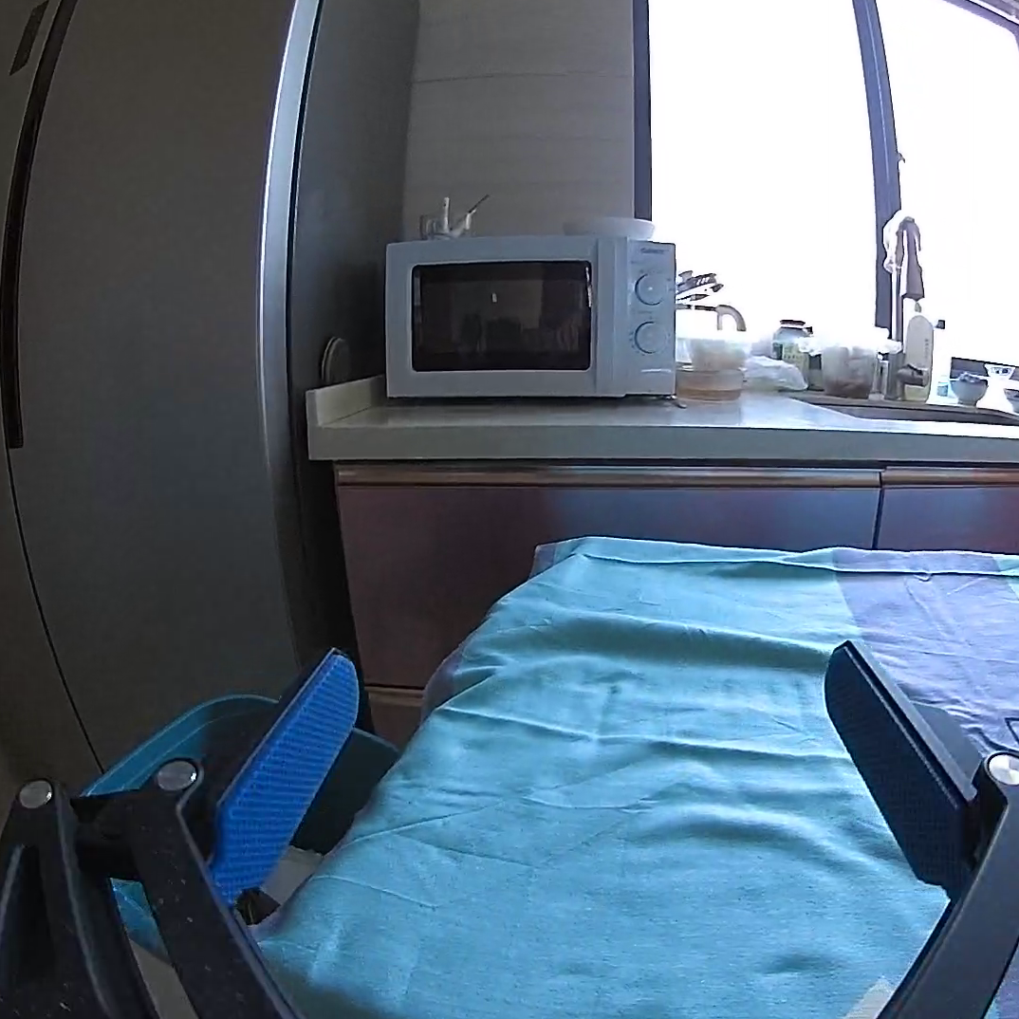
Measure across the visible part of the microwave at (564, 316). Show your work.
Physical size ≈ 44.7 cm
Edges: (385, 316), (674, 316)
Size in the image = 674 − 385 = 289 px
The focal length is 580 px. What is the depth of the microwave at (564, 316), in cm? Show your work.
Distance = focal length × physical size / size in the image = 580 × 44.7 / 289 = 89.7 cm
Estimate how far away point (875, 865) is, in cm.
17.1
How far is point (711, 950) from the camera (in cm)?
14.5
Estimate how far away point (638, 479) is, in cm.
70.2
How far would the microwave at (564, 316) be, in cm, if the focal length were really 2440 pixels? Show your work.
Distance = focal length × physical size / size in the image = 2440 × 44.7 / 289 = 377.4 cm
